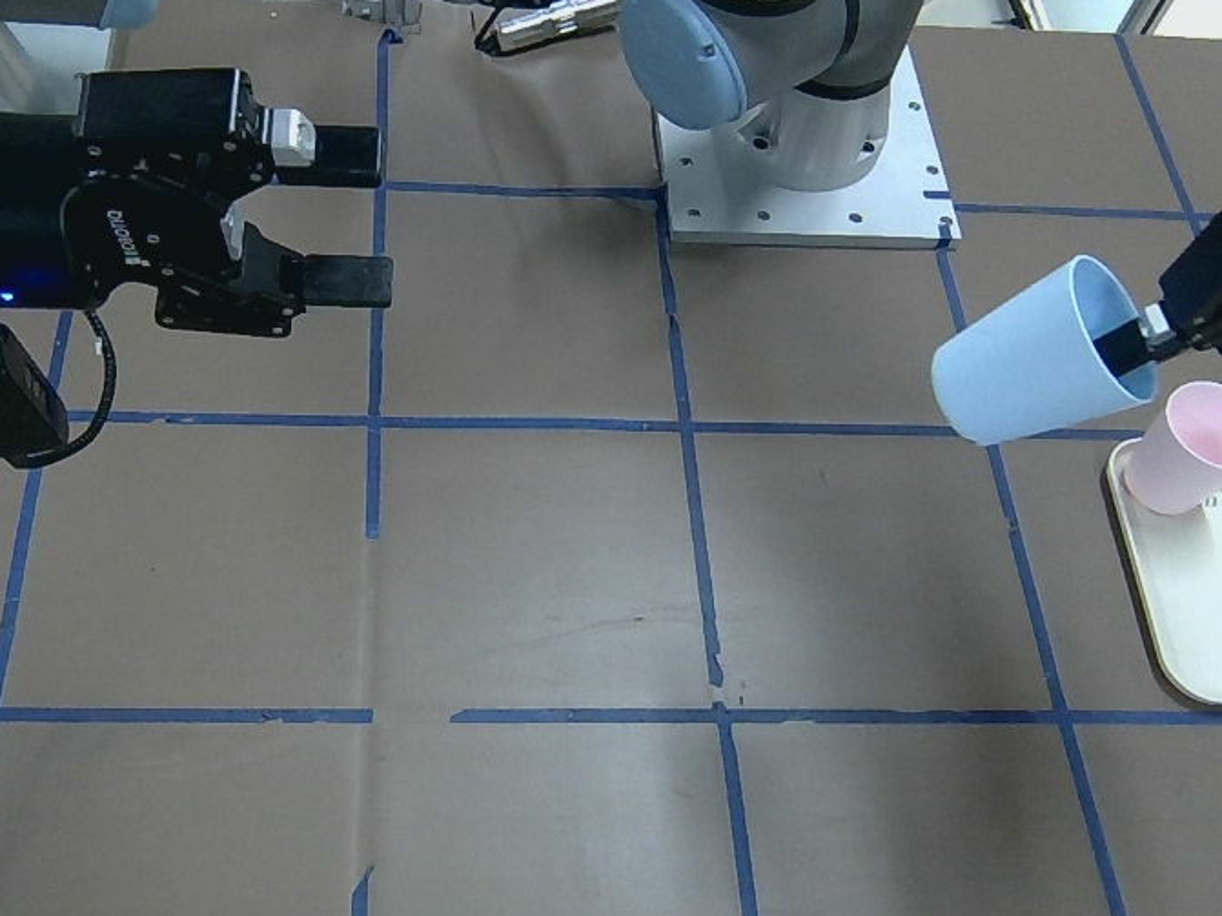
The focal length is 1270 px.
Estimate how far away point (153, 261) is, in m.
0.51
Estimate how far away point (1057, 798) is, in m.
0.84
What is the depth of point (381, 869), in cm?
80.1
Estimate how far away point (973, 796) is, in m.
0.84
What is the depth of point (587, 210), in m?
1.09
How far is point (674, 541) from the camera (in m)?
0.94
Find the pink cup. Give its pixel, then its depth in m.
(1206, 436), 0.943 m
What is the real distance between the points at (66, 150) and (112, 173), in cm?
2.2
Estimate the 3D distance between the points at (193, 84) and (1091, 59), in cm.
108.5
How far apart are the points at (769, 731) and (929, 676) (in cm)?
12.6
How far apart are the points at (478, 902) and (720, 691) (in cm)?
22.1
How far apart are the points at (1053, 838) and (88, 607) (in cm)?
66.9
